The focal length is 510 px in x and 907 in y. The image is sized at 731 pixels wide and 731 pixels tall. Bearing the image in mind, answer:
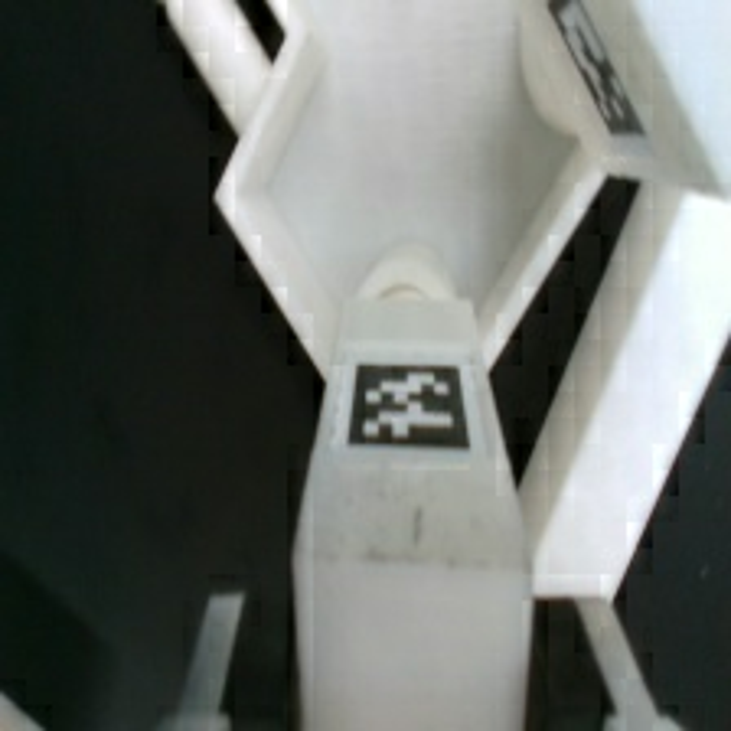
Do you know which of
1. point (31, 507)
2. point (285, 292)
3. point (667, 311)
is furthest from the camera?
point (31, 507)

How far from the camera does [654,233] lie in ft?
0.44

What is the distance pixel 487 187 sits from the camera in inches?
6.04

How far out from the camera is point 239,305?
171mm

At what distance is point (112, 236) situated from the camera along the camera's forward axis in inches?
6.85

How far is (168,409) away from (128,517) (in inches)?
1.13

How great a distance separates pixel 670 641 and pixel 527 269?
9.1 cm

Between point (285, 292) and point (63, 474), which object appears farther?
point (63, 474)

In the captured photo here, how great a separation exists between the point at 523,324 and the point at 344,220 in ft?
0.19

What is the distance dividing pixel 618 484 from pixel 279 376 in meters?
0.10

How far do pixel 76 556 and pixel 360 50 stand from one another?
145 mm

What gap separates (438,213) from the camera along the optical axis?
0.514ft

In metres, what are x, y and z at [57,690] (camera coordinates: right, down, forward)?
(-0.121, 0.072, 0.200)

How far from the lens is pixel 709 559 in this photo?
0.16m

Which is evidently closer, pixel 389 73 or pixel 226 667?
pixel 226 667

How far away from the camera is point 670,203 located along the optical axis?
0.13m

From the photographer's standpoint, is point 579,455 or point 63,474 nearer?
point 579,455

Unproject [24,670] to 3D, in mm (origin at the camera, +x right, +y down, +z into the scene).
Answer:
(-135, 68, 201)

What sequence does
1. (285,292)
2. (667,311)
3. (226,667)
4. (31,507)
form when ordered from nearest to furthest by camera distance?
(226,667) → (667,311) → (285,292) → (31,507)

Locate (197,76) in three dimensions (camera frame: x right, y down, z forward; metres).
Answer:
(-0.055, -0.050, 0.164)

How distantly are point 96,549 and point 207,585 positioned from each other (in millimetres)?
43

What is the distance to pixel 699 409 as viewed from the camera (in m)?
0.16

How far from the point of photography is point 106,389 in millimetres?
181
